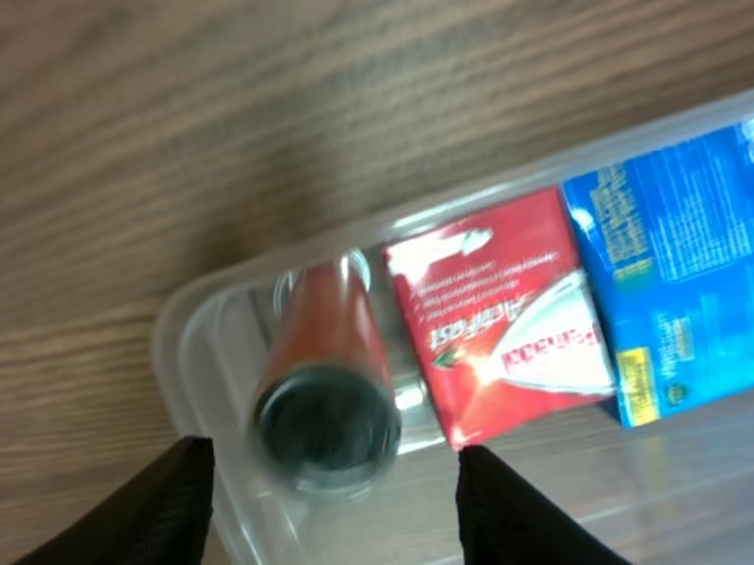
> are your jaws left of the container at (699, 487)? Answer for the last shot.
Yes.
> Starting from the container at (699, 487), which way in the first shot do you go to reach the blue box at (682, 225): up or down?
Up.
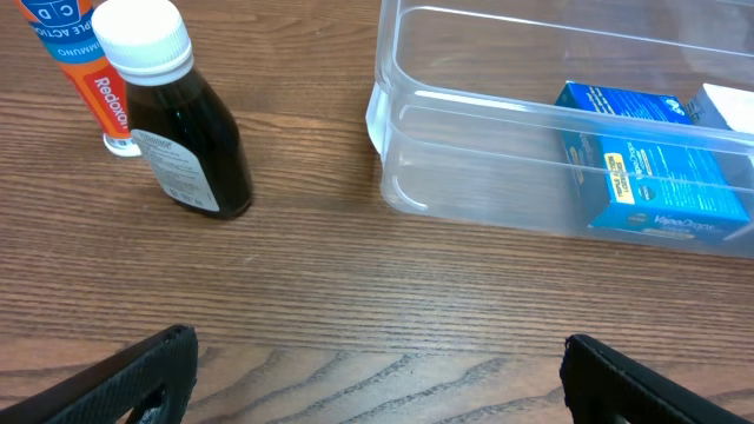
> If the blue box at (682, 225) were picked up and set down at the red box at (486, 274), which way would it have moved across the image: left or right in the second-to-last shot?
Left.
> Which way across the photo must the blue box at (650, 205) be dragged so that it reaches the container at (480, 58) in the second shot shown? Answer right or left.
Left.
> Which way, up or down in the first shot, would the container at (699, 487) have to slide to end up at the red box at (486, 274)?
Up.
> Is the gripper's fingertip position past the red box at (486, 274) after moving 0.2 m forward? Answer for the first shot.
Yes.
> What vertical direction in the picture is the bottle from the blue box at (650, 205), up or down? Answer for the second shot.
Up.
